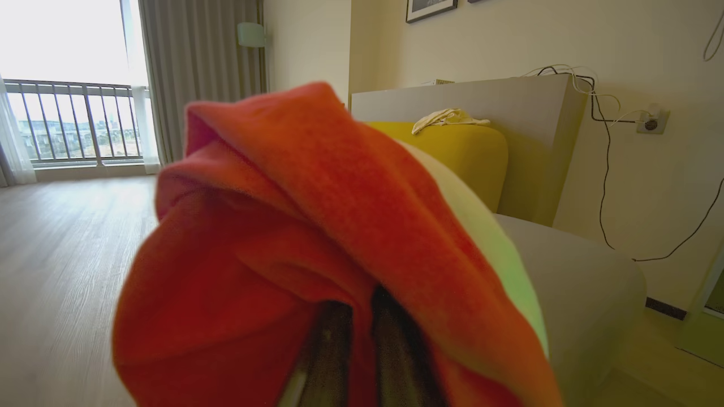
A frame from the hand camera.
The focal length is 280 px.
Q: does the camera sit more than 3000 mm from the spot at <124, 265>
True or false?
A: False.
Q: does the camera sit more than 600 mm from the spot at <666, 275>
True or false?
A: True.
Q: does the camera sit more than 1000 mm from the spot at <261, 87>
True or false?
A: True.
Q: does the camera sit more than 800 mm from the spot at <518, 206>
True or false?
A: True.
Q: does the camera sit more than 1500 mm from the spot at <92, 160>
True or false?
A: True.
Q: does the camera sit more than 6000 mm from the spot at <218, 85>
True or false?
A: False.
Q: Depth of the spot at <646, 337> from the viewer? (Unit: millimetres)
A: Around 948 mm.
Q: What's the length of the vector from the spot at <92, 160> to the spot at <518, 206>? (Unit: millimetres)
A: Around 3642 mm.
